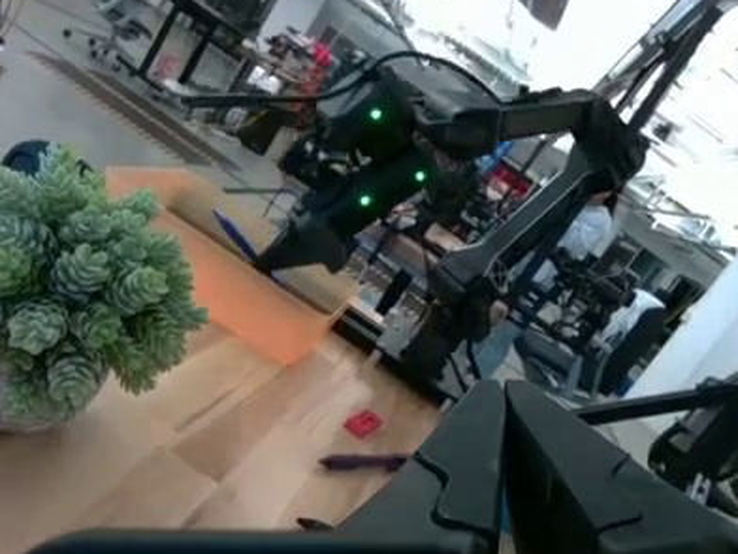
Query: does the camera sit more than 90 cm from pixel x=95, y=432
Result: no
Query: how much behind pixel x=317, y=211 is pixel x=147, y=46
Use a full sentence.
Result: The offset in depth of pixel x=147, y=46 relative to pixel x=317, y=211 is 441.3 cm.
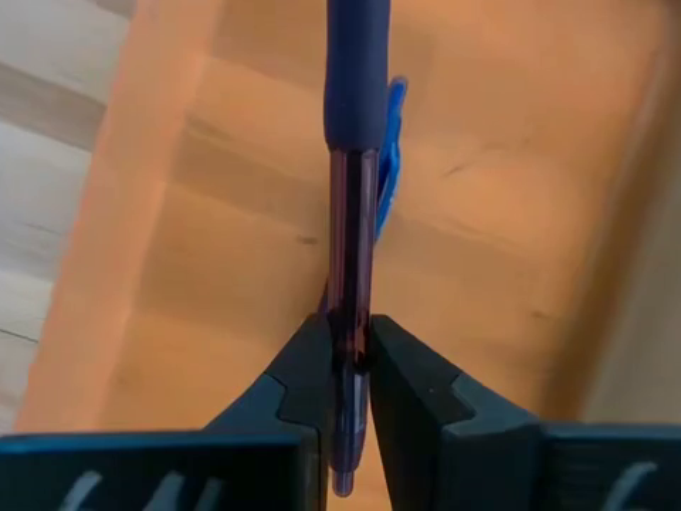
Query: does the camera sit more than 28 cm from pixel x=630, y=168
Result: no
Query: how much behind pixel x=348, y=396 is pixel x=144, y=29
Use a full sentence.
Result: The offset in depth of pixel x=144, y=29 relative to pixel x=348, y=396 is 4.5 cm.
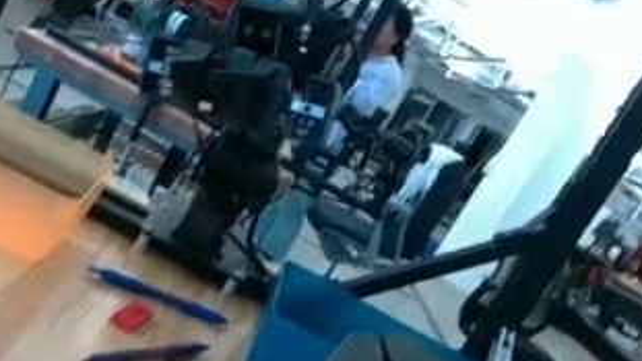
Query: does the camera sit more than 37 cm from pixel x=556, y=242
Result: yes
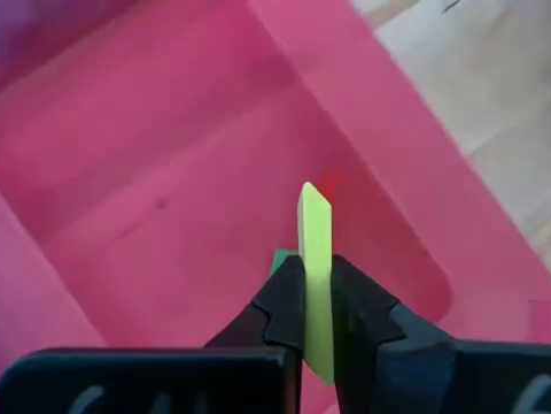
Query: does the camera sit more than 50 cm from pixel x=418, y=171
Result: no
